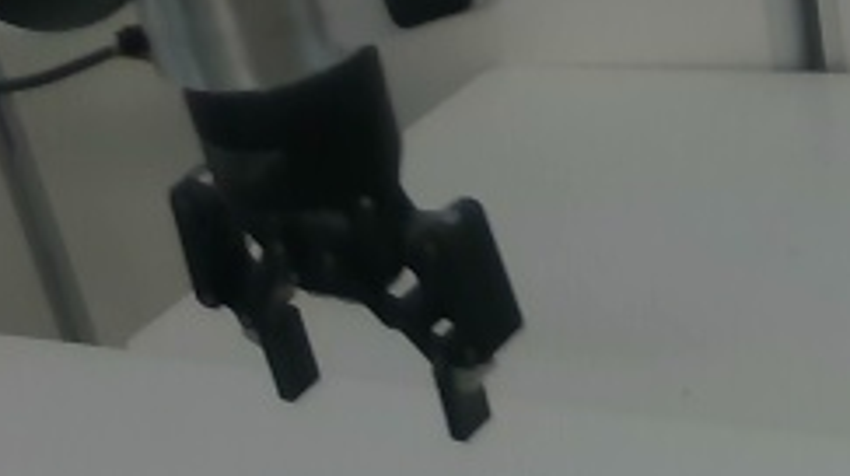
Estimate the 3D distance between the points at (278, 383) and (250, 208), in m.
0.121
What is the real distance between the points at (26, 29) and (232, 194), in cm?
14.1
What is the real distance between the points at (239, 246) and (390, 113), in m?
0.118
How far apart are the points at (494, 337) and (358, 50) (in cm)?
11.9
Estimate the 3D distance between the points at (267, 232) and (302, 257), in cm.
1.8
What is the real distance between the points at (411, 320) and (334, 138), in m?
0.080
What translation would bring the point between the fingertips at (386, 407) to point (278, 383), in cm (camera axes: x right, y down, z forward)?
-4.7, -1.1, 1.0
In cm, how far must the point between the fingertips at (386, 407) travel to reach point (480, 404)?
5.8
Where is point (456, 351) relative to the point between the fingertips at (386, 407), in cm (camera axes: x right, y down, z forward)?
3.4, -1.9, -6.1
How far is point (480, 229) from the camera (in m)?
0.807
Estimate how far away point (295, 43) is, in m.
0.747
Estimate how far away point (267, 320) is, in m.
0.885
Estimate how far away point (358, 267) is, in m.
0.819
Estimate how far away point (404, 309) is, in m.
0.824
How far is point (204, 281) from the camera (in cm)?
88.2
